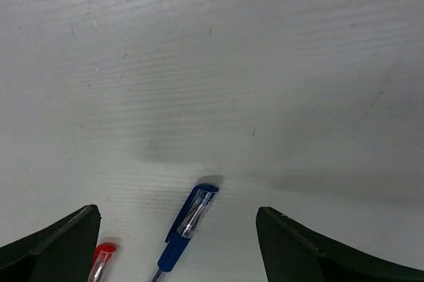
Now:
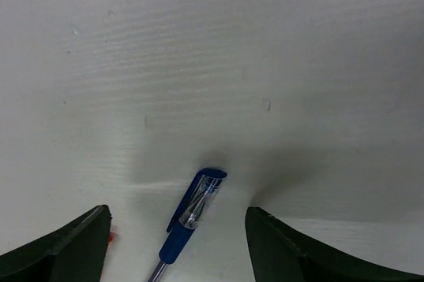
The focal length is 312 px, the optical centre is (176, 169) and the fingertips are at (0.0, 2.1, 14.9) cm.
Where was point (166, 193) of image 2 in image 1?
[166, 206]
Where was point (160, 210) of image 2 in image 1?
[160, 222]
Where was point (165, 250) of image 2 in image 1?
[163, 259]
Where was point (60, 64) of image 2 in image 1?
[81, 94]
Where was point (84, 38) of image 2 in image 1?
[103, 74]
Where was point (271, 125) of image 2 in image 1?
[255, 148]
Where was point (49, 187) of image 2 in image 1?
[59, 201]
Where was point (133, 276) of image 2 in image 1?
out of view
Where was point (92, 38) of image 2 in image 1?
[110, 74]
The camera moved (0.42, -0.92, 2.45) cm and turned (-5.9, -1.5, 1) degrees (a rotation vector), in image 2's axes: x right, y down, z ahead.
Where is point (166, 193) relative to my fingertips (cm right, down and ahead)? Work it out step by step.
Match in image 1: (166, 206)
Lens distortion: small
With the camera's turn undone = (166, 206) rotated by (5.9, 1.5, -1) degrees = (175, 174)
Parallax in y = 174 − 193 = -19 px
Pixels from centre = 174 − 169 = 5 px
Depth = (focal length × move down − pixels from centre × move ahead) / parallax = (312 × (-0.92) − 5 × 2.45) / (-19) = (-287.04 − 12.25) / (-19) = -299.29 / (-19) = 15.8 cm
Right of the camera = (x − centre x) × depth / focal length = (166 − 176) × 15.8 / 312 = -0.5 cm
Down from the camera = (y − centre y) × depth / focal length = (193 − 169) × 15.8 / 312 = 1.2 cm
From the fingertips = (right, down, depth) − fingertips = (-0.5, 1.2, 15.8) − (0.0, 2.1, 14.9) = (-0.5, -0.9, 0.9) cm
Between the fingers? maybe
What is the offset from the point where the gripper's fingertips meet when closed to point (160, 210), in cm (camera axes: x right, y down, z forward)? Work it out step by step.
Match in image 1: (160, 222)
Lens distortion: small
With the camera's turn undone = (160, 222) rotated by (5.9, 1.5, -1) degrees = (169, 190)
Parallax in y = 190 − 210 = -20 px
Pixels from centre = 190 − 169 = 21 px
Depth = (focal length × move down − pixels from centre × move ahead) / parallax = (312 × (-0.92) − 21 × 2.45) / (-20) = (-287.04 − 51.45) / (-20) = -338.49 / (-20) = 16.9 cm
Right of the camera = (x − centre x) × depth / focal length = (160 − 176) × 16.9 / 312 = -0.9 cm
Down from the camera = (y − centre y) × depth / focal length = (210 − 169) × 16.9 / 312 = 2.2 cm
From the fingertips = (right, down, depth) − fingertips = (-0.9, 2.2, 16.9) − (0.0, 2.1, 14.9) = (-0.9, 0.1, 2.0) cm
Between the fingers? maybe
